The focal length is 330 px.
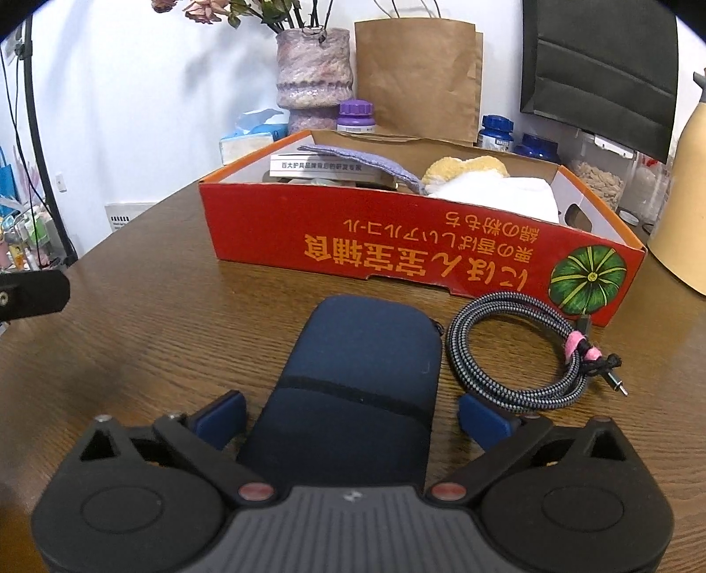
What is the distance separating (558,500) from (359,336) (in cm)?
11.6

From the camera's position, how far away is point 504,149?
448 mm

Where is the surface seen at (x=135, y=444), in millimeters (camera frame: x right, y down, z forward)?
(-60, 34, 70)

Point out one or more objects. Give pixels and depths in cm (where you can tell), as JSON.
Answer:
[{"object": "dark blue case", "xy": [366, 344], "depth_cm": 15.0}, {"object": "red cardboard box", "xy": [397, 247], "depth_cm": 20.6}, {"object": "coiled braided cable", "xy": [516, 348]}, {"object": "brown wooden table", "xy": [154, 318], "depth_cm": 20.6}]

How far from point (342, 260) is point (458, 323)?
0.09 m

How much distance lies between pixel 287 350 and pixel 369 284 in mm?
81

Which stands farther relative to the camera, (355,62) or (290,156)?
(355,62)

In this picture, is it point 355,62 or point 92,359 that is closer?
point 92,359

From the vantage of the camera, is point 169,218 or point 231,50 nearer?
point 169,218

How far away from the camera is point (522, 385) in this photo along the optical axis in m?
0.16

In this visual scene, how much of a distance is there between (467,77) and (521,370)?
18.53 inches

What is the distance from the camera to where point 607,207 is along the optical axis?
20.5 cm

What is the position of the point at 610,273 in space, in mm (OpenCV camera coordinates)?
(171, -30, 168)

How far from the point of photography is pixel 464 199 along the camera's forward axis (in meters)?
0.24

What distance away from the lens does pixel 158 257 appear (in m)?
0.27

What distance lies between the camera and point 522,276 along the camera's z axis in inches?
7.63

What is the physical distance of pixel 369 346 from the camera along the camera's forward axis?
150mm

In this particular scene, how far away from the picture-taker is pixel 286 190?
19.8cm
